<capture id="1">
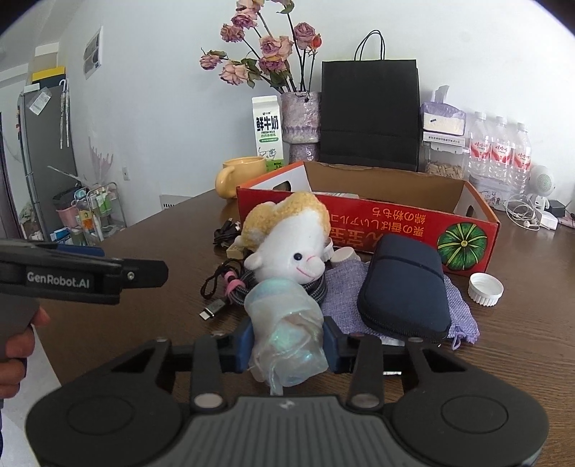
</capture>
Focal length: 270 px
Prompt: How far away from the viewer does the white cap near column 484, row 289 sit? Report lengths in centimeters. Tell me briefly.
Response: That's 21.8 cm.

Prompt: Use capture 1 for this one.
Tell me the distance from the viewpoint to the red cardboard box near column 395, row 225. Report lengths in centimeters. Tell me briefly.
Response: I'd say 27.5 cm.

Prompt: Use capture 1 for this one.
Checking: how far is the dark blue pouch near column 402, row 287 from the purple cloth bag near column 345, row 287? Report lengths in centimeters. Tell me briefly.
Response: ~5.8 cm

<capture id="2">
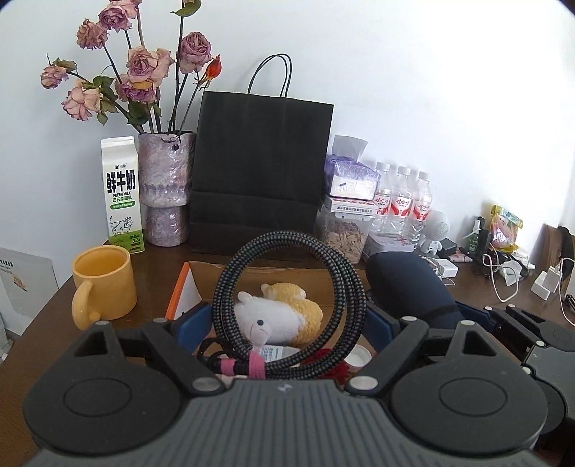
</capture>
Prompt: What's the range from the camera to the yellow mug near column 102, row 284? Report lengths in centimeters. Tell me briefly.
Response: Estimated at 29.0 cm.

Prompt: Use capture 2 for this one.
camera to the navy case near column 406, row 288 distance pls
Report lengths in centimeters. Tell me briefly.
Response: Estimated at 17.2 cm.

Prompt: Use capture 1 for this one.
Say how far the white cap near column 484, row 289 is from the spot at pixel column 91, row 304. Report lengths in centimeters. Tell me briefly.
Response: Somewhere around 43.4 cm.

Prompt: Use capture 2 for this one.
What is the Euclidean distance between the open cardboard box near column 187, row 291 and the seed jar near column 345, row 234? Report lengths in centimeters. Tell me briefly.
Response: Roughly 35.0 cm in a straight line.

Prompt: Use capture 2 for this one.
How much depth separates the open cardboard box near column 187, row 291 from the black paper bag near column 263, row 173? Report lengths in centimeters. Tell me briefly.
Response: Something like 17.0 cm.

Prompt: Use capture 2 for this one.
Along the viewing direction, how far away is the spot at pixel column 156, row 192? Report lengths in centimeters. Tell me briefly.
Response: Somewhere near 48.0 cm.

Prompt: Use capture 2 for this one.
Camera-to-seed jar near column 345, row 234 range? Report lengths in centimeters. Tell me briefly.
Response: Its depth is about 55.8 cm.

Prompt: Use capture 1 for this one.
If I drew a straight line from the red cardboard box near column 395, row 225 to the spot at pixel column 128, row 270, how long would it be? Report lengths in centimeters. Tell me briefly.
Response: About 25.5 cm, straight-line.

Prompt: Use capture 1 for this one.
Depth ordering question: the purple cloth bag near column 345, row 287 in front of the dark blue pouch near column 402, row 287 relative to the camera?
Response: no

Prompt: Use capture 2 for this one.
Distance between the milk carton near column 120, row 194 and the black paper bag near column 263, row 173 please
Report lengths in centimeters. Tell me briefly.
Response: Best guess: 28.0 cm.

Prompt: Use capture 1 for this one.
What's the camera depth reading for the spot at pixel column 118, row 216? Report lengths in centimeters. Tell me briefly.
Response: Looks like 163.0 cm.

